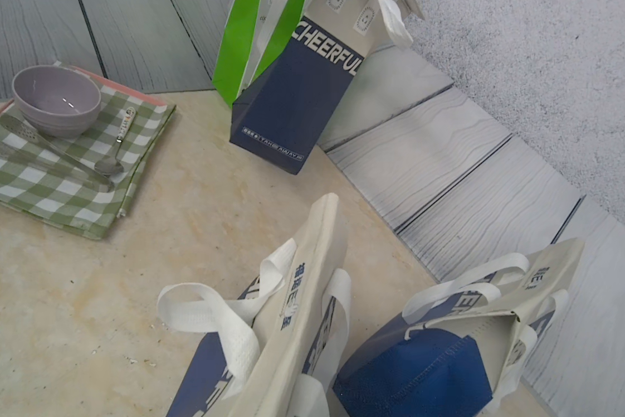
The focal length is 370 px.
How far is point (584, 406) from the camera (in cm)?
55.3
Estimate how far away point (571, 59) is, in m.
0.487
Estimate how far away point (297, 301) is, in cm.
23.3
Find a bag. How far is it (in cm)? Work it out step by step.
Pixel: (440, 365)
Edges: (425, 290), (516, 387)
Apparent size = sqrt((516 - 425)^2 + (387 - 290)^2) = 133 px
Actual size ≈ 13.4 cm
Distance from the camera = focal length * actual size / apparent size = 370 * 13.4 / 133 = 37.3 cm
